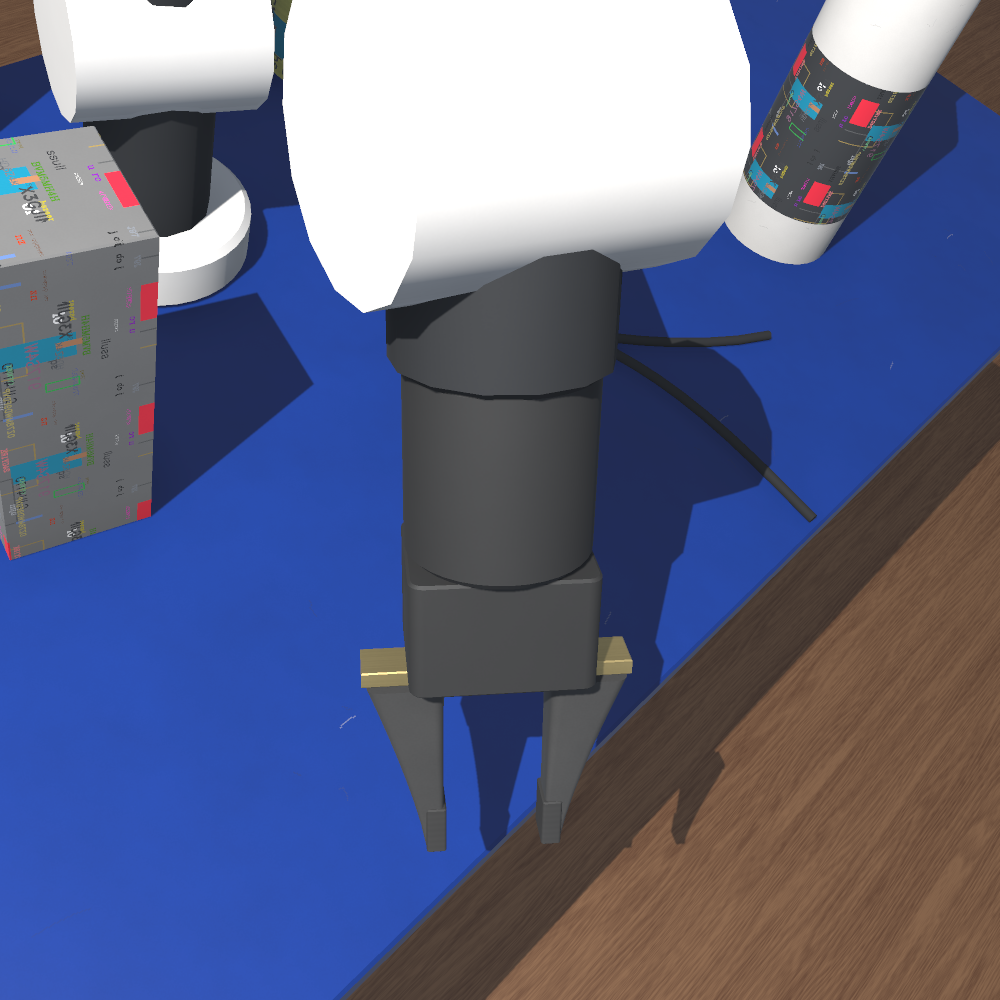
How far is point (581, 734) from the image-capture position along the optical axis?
0.427m

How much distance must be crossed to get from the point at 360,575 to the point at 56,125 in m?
0.392

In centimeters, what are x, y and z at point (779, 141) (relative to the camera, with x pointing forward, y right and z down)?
(83.6, 19.8, -25.5)

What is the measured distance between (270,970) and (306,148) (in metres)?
0.351

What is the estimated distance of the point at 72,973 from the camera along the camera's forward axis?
490 mm

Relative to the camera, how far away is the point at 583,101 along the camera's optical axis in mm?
299

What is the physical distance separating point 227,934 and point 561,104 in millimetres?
386

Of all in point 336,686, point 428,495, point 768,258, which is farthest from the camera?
point 768,258

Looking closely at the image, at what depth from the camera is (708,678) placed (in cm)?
175.0

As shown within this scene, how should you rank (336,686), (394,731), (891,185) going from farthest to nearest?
1. (891,185)
2. (336,686)
3. (394,731)

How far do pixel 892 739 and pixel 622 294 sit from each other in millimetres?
1180

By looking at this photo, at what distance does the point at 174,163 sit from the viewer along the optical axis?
66.1cm

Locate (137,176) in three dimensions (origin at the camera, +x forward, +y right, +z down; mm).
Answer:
(662, -204, -182)

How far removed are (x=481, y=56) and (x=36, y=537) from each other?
15.67 inches

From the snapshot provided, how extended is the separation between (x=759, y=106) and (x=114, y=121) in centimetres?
59.3

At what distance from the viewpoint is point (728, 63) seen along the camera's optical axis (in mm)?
318

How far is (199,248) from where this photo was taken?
703 millimetres

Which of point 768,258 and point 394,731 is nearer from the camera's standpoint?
point 394,731

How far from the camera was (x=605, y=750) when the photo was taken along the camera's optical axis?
5.368 ft

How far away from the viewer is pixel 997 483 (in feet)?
7.097

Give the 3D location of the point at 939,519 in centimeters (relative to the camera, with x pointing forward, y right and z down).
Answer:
(207.0, 77.2, 3.4)

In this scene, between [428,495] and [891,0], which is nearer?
[428,495]

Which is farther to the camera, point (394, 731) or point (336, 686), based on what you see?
point (336, 686)
